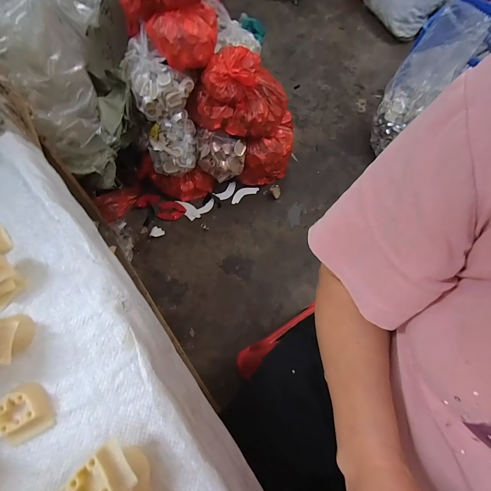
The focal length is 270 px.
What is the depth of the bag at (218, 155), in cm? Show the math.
Edges: (221, 132), (221, 183)
Physical span: about 19.7 cm
Apparent span = 183 - 132 = 51 px
Distance = focal length * physical span / apparent span = 270 * 19.7 / 51 = 104.3 cm
